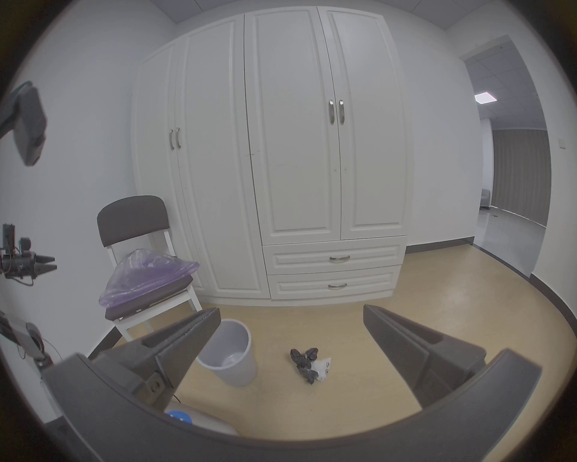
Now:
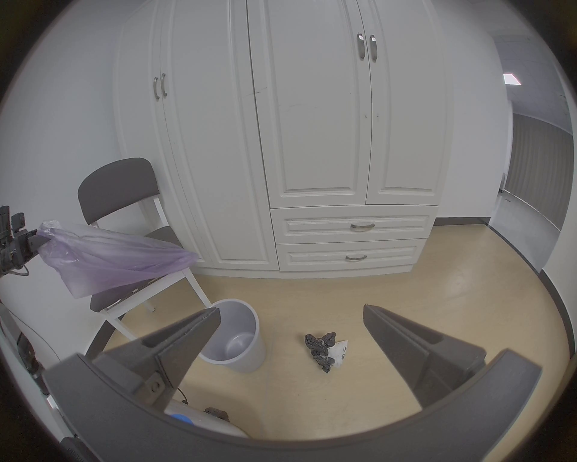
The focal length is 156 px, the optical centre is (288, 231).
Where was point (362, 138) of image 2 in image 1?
[334, 188]
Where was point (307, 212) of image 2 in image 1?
[292, 248]
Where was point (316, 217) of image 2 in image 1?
[300, 252]
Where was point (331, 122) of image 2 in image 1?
[308, 177]
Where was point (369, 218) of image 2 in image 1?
[345, 251]
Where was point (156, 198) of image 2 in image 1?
[166, 232]
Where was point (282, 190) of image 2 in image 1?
[271, 230]
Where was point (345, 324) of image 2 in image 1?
[330, 345]
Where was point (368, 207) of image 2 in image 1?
[343, 242]
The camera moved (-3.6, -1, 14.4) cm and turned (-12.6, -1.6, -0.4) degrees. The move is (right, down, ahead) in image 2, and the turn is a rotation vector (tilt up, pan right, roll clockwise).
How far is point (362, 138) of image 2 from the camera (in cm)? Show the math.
In image 1: (334, 188)
Lens distortion: too large to triangulate
Depth ≈ 47.2 cm
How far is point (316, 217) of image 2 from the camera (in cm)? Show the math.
In image 1: (300, 252)
Lens distortion: small
With the camera's turn undone = (300, 252) rotated by (12.6, 1.6, 0.4) degrees = (304, 218)
Shift in x = 304 - 316 = -12 px
Pixels from centre = 304 - 288 = 16 px
Depth = (focal length × move right - pixels from centre × move ahead) / shift = (156 × (-3.6) - 16 × 14.4) / (-12) = (-561.6 - 230.4) / (-12) = -792 / (-12) = 66.0 cm
